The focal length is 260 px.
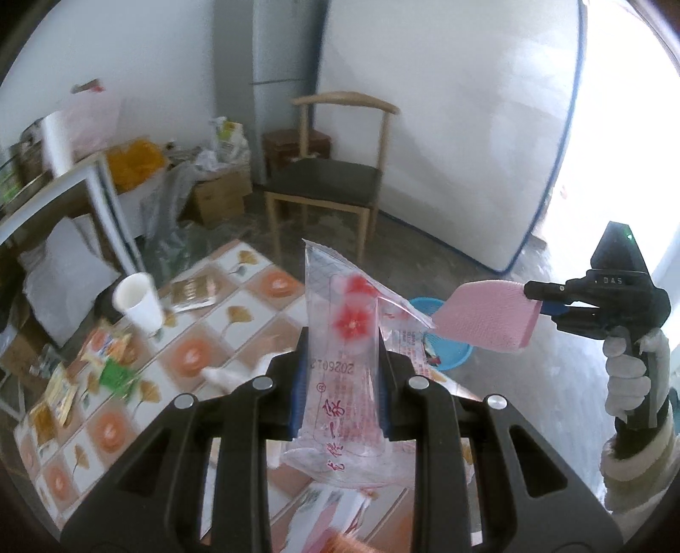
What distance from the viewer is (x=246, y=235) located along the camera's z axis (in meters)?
1.34

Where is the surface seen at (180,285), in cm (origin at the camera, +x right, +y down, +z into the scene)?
(-28.1, 2.6, 39.3)

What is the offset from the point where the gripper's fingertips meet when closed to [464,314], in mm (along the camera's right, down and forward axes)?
(128, 11, 118)

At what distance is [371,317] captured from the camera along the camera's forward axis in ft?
0.33

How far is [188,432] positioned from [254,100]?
1.70 m

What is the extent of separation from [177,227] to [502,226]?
1539 mm

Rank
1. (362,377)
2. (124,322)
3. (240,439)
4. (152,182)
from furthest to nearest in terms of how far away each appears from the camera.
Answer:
(152,182) > (124,322) > (362,377) > (240,439)

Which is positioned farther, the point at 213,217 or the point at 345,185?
the point at 213,217

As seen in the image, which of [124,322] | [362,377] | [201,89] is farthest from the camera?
[201,89]

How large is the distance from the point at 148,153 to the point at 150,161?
58mm

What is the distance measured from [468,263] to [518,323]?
1.19 meters

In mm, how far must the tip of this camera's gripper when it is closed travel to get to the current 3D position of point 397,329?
32

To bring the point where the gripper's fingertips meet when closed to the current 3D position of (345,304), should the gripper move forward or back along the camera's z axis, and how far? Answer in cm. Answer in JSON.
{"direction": "back", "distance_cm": 2.4}

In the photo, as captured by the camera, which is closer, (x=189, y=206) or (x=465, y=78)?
(x=465, y=78)

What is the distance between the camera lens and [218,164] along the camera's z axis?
1283mm

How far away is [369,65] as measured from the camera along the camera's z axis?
1099 mm

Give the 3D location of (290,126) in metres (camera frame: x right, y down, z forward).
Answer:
(-0.357, -0.991, 1.588)

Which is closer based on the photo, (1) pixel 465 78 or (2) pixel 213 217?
(1) pixel 465 78

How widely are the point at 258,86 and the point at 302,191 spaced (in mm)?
985

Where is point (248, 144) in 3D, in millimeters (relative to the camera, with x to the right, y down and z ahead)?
(-604, -813, 1475)

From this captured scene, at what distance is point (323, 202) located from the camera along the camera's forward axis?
33.21 inches

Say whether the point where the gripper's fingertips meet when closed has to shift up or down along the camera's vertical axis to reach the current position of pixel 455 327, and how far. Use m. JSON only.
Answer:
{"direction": "down", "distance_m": 0.026}

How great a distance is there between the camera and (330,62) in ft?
4.03

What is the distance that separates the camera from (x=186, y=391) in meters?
0.29

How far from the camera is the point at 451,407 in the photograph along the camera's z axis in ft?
0.21

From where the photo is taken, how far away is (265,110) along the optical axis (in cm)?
137.3

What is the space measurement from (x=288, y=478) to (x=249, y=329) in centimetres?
22.7
